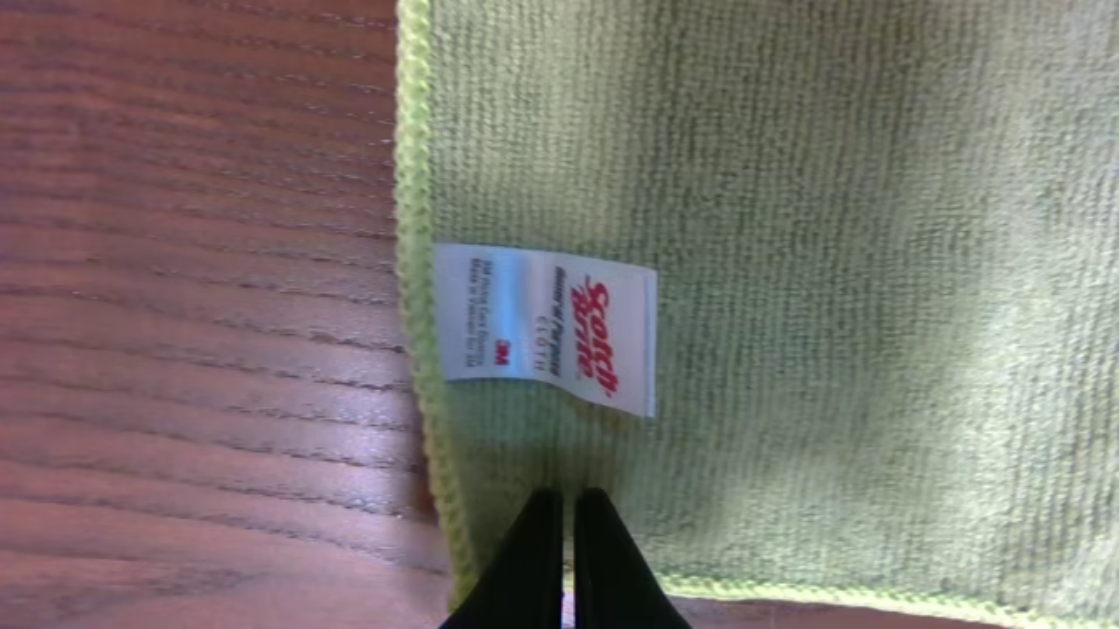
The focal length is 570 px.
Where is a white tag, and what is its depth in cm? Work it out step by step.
Pixel: (546, 315)
Endpoints: (438, 307), (655, 343)
Apparent size = sqrt((655 - 438)**2 + (343 - 307)**2) = 220 px
Real size ~ 3.6 cm
Depth = focal length * real size / apparent size = 570 * 3.6 / 220 = 9.3 cm
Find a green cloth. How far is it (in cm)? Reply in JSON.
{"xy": [841, 156], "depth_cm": 9.1}
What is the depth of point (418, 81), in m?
0.086
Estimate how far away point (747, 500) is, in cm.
9.9
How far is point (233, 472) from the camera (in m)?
0.099
